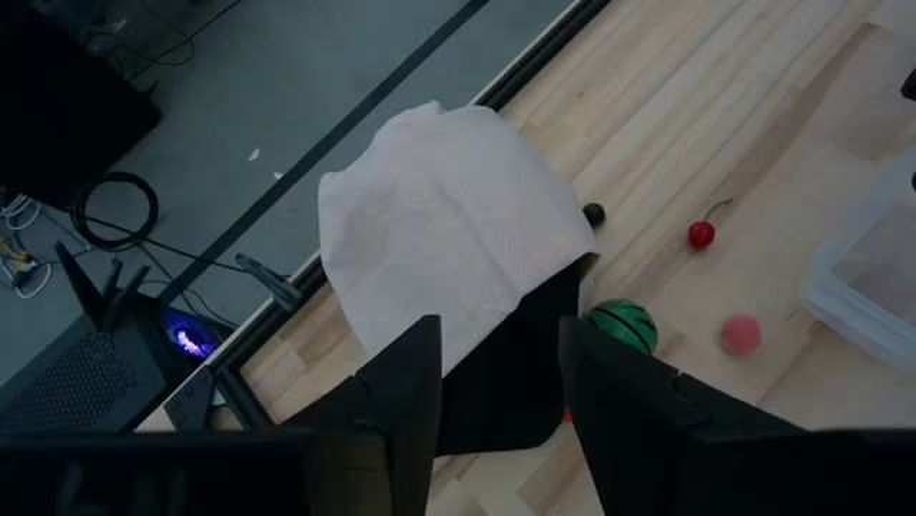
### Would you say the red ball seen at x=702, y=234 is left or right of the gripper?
Right, no doubt.

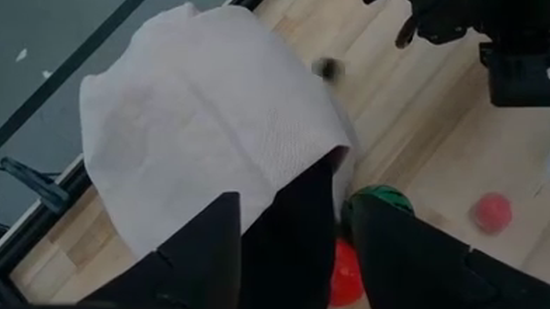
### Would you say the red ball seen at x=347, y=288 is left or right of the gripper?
Right, no doubt.

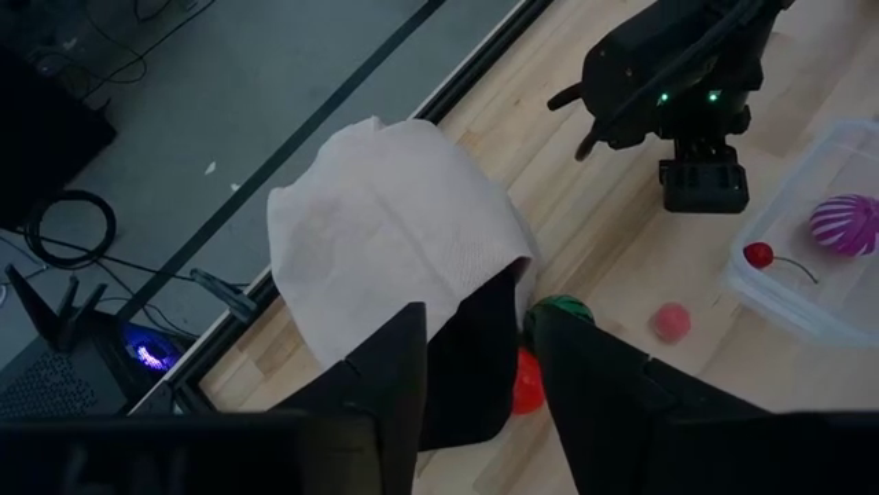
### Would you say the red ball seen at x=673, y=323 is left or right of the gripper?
Right, no doubt.

